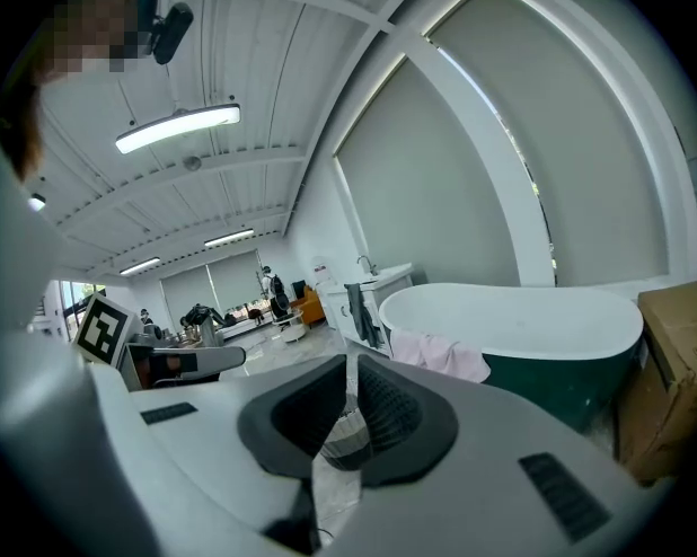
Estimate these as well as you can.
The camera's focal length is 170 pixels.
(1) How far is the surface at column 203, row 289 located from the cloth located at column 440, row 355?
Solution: My estimate is 6.35 m.
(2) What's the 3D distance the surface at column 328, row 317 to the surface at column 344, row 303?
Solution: It's about 1.40 m.
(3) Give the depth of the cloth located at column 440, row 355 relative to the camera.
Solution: It's about 0.55 m away.
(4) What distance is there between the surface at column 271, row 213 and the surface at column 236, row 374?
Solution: Straight line: 3.39 m.
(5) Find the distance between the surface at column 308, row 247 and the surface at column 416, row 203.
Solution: About 2.84 m.
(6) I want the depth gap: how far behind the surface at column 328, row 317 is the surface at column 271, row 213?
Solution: My estimate is 0.64 m.
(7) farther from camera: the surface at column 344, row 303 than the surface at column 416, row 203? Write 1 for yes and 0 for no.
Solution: 1
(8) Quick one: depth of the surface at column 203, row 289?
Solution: It's roughly 4.52 m from the lens.
